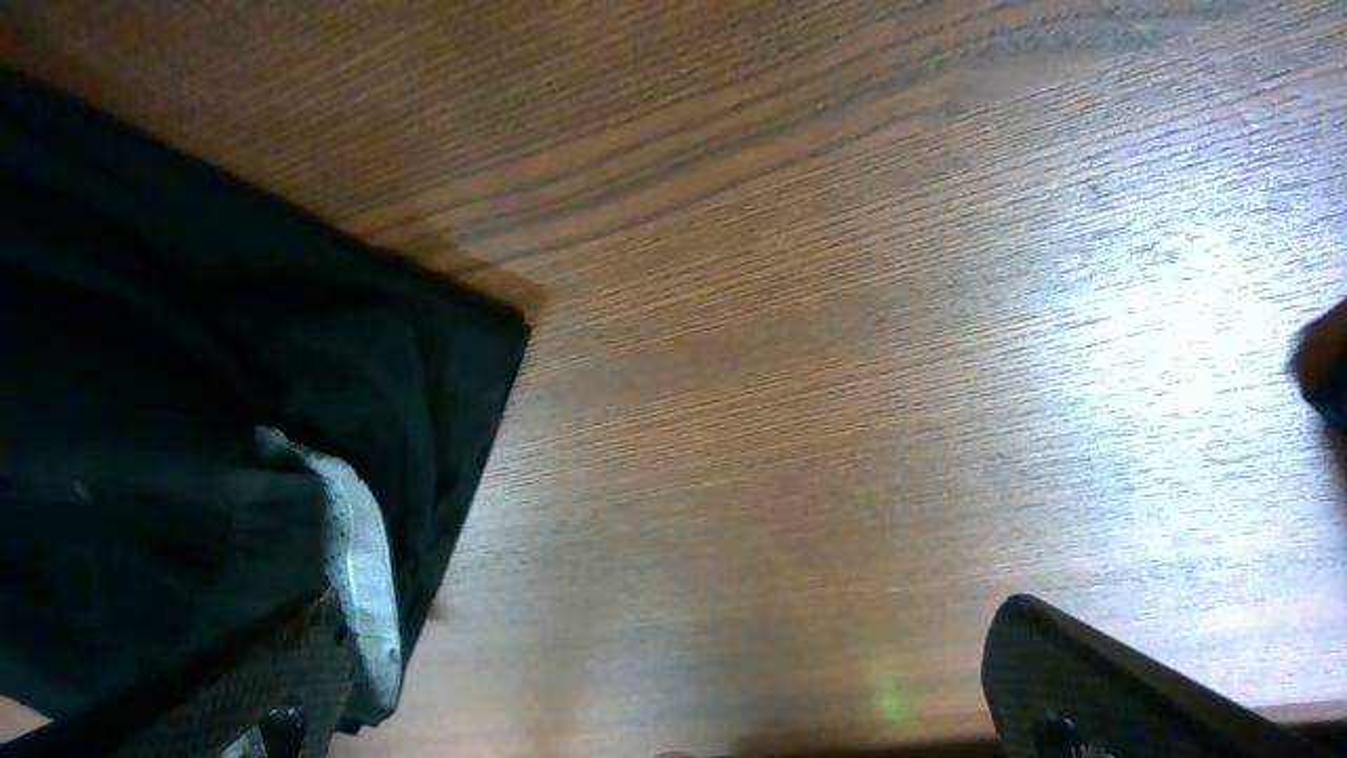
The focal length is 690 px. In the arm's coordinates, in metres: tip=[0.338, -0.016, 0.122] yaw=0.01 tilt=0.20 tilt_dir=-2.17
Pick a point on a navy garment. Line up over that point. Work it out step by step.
Navy garment: at (207, 323)
Going straight down, the gripper lands at: (719, 248)
Offset right in the picture ≈ -0.177 m
Offset up in the picture ≈ -0.034 m
Picture right, in the arm's axes = (cos(yaw), sin(yaw)) = (cos(0.01), sin(0.01)) = (1.000, 0.010)
Picture up, in the arm's axes = (-sin(yaw), cos(yaw)) = (-0.010, 1.000)
Move = offset right × picture right + offset up × picture up = -0.177 × (1.000, 0.010) + (-0.034) × (-0.010, 1.000) = (-0.177, -0.036) m
New position = tip + move = (0.338, -0.016) + (-0.177, -0.036) = (0.161, -0.052) m
Distance to move = √((-0.177)² + (-0.036)²) = 0.181 m
Lined up already (within 0.02 m)? 0.181 ≥ 0.02, so no
